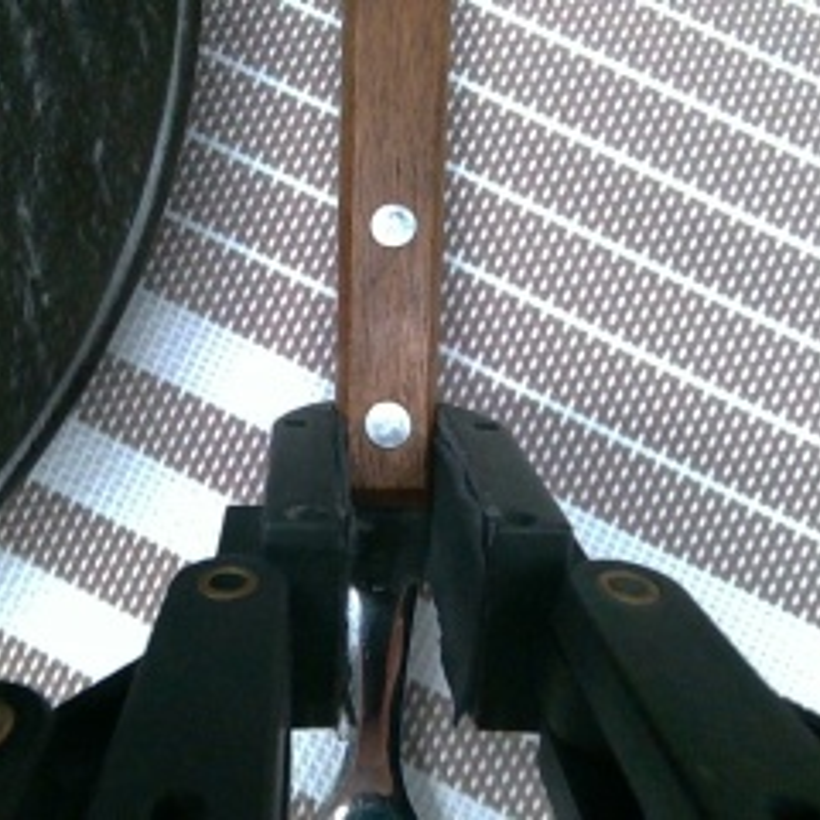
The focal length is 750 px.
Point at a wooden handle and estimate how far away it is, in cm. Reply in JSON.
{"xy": [398, 186], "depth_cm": 8.8}
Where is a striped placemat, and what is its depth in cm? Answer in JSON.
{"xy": [739, 175], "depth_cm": 11.6}
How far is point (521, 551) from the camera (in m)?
0.07
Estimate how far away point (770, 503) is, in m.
0.11
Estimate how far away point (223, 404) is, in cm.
11.8
